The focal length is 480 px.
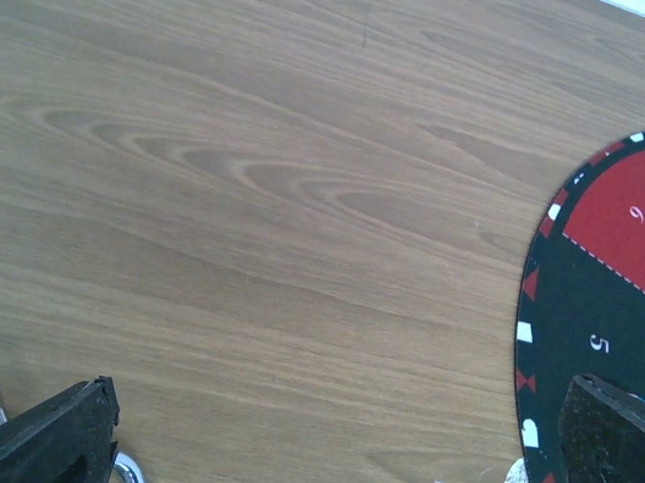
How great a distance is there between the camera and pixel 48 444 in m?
0.07

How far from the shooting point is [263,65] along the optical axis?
32.2 centimetres

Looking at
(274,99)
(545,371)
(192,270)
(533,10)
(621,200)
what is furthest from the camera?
(533,10)

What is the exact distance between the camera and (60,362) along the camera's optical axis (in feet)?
0.74

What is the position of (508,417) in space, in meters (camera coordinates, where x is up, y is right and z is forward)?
(-0.099, 0.105, 0.267)

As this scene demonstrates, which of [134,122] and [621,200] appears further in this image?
[621,200]

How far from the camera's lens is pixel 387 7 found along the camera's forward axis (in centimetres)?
37.3

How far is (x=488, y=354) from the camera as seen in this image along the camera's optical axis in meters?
0.28

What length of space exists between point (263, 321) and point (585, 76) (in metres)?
0.35

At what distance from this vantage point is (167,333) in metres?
0.24

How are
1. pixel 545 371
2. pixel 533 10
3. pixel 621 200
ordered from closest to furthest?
1. pixel 545 371
2. pixel 621 200
3. pixel 533 10

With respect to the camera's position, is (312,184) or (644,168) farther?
(644,168)

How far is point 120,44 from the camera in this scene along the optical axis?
0.30 metres

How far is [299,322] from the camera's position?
26.1 centimetres

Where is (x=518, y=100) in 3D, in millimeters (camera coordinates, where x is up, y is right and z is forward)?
(110, 153, 368)

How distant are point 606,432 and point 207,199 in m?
0.23

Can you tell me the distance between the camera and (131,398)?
0.747 feet

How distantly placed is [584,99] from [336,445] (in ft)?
1.11

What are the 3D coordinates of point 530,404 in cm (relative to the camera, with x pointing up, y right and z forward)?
(-9.3, 11.9, 27.1)

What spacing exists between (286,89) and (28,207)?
0.553ft

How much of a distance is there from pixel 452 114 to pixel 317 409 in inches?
8.95

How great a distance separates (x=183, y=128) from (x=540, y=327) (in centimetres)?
25.0

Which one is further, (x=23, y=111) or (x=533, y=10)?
(x=533, y=10)
